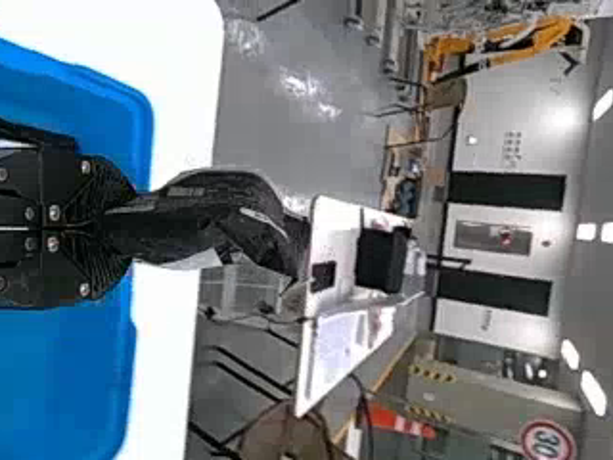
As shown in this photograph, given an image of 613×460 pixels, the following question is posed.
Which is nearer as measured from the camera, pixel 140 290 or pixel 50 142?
pixel 50 142

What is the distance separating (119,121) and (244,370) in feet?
6.862

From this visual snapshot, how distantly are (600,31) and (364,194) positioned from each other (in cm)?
746.1

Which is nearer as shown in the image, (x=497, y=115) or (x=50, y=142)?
(x=50, y=142)

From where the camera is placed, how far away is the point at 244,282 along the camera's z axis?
214.3 centimetres

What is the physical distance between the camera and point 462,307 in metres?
9.587

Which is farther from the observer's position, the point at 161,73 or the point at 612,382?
the point at 612,382

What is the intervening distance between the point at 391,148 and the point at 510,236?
5778 millimetres

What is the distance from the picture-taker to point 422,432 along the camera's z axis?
4.410m

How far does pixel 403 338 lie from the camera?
7.194 m

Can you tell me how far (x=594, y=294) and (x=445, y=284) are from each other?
318.8 cm

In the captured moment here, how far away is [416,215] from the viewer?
5839 mm

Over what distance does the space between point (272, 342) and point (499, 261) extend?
8.011 m

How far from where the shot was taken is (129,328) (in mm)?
352

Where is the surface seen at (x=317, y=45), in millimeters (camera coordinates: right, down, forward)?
(61, -1175, 2636)

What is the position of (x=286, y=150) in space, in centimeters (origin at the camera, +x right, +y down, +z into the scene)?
(-12.3, -46.4, 241.6)

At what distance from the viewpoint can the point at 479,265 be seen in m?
9.439

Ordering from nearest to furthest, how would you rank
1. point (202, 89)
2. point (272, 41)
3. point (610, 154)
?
point (202, 89) → point (272, 41) → point (610, 154)

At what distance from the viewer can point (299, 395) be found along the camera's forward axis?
3.597ft

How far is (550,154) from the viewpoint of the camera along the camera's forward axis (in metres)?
8.776

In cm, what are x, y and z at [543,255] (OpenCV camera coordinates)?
(479.0, 52.8, 890.9)

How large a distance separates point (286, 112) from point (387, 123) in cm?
234.5

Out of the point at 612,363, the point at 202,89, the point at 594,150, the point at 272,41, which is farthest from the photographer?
the point at 594,150
